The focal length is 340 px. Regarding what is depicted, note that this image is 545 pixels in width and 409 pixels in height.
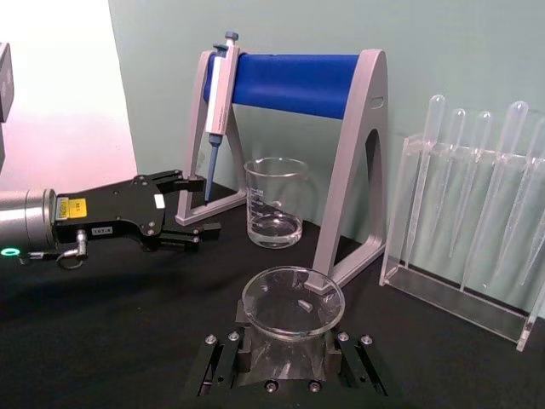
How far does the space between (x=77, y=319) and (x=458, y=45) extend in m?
0.510

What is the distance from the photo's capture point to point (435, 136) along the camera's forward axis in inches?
13.88

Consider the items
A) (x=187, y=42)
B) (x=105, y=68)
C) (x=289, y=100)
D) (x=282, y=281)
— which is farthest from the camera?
(x=105, y=68)

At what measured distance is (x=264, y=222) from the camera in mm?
495

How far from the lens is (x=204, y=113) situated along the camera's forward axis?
0.523 m

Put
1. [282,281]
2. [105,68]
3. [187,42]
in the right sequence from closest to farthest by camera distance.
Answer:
[282,281] < [187,42] < [105,68]

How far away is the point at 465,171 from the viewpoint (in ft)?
1.269

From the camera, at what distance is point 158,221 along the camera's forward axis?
32.3cm

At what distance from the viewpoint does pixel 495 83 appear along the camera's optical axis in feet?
1.128

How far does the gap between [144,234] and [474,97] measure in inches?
14.62

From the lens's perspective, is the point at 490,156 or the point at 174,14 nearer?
the point at 490,156

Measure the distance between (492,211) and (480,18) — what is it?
0.673ft

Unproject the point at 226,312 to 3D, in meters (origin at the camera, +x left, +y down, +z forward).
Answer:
(0.049, 0.121, 0.378)

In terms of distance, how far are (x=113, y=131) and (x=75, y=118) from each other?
0.349ft

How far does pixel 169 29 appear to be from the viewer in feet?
2.370

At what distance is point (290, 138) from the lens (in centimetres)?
57.1

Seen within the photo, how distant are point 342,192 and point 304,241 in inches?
7.05

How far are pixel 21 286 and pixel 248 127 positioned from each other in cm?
42.8

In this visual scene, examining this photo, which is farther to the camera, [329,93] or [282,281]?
[329,93]

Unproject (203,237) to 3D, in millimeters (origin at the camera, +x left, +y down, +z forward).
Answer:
(66, 33, 336)

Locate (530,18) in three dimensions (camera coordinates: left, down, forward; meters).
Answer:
(-0.243, -0.174, 0.311)

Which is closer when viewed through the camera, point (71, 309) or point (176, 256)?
point (71, 309)

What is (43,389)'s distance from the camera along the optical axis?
0.288m
